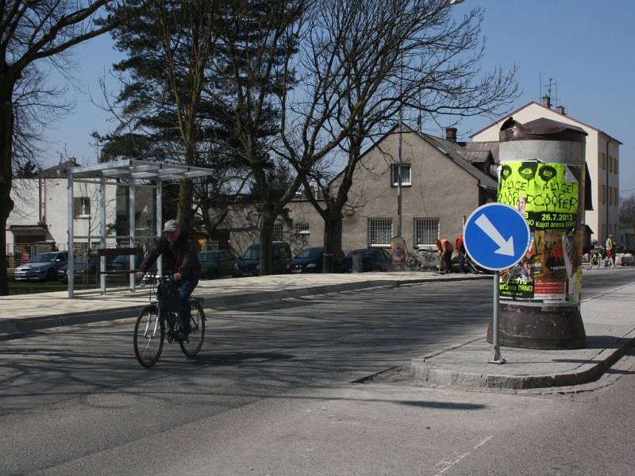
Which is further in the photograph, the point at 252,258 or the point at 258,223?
the point at 258,223

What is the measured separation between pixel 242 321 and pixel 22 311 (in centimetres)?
423

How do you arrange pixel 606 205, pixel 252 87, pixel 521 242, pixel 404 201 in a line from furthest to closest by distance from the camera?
pixel 606 205
pixel 404 201
pixel 252 87
pixel 521 242

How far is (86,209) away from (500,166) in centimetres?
1163

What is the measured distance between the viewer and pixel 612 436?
20.0 ft

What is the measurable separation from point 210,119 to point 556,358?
25.0 metres

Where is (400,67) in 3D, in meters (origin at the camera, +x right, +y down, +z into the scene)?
(2.96, -6.11, 26.91)

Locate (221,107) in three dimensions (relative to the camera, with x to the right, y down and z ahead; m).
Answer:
(-3.59, -4.86, 28.02)

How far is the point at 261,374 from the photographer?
8664 mm

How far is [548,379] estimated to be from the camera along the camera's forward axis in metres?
7.92

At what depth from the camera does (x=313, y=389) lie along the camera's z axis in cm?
786

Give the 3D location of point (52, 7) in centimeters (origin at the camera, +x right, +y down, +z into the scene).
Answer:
(-722, -629, 2056)

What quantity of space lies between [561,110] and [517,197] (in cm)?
7084

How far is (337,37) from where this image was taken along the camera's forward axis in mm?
26750

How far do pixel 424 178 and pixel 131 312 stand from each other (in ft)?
113

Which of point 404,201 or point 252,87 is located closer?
point 252,87

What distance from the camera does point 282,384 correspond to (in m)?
8.09

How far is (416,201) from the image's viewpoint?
4794cm

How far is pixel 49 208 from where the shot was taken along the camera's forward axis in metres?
60.4

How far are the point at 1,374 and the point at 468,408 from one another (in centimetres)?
537

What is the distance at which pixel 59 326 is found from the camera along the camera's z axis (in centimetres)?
1356

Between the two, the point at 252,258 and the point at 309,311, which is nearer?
the point at 309,311

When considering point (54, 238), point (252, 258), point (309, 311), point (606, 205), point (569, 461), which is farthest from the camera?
point (606, 205)
